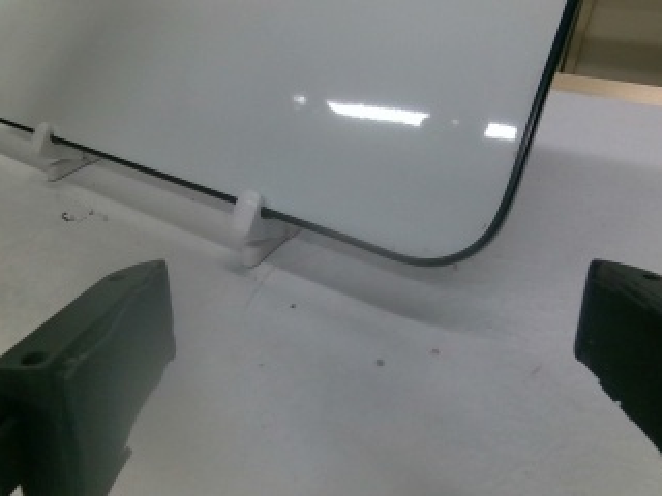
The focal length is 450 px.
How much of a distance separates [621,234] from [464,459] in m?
0.148

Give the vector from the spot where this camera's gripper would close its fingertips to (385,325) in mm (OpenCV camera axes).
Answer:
(13, 26, 73)

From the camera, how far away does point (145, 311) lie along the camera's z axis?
0.261 ft

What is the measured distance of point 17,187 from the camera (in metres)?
0.287

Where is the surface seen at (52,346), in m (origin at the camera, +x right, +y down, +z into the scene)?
(-0.038, 0.013, 0.061)

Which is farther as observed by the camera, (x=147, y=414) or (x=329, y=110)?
(x=329, y=110)

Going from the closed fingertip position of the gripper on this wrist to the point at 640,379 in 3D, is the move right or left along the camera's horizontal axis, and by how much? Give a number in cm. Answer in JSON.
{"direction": "right", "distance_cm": 4.5}

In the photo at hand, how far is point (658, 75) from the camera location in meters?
1.173

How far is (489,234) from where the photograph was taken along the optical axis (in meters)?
0.163

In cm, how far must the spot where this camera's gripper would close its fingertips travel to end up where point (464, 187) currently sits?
7.4

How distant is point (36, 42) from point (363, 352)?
290mm

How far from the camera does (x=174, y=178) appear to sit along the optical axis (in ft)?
0.754

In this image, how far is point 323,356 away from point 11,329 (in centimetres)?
13.8

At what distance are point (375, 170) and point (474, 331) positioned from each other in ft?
0.250

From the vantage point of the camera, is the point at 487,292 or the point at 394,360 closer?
the point at 394,360

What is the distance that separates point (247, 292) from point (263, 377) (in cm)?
4.6

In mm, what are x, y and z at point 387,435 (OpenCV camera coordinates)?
(19, 63, 151)

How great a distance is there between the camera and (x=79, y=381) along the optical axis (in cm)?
6.0

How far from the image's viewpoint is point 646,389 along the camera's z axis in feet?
0.256

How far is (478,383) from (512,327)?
0.031 meters

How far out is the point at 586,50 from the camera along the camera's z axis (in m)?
1.223

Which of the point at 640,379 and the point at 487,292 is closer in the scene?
the point at 640,379

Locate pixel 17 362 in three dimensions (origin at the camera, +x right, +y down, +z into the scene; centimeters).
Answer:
(-4.1, 1.5, 5.9)

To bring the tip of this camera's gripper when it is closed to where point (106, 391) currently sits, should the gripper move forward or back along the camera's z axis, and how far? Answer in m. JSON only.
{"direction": "back", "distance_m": 0.046}

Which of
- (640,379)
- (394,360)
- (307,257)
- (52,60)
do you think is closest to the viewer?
(640,379)

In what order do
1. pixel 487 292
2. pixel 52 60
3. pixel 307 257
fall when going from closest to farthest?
1. pixel 487 292
2. pixel 307 257
3. pixel 52 60

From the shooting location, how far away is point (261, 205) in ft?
0.666
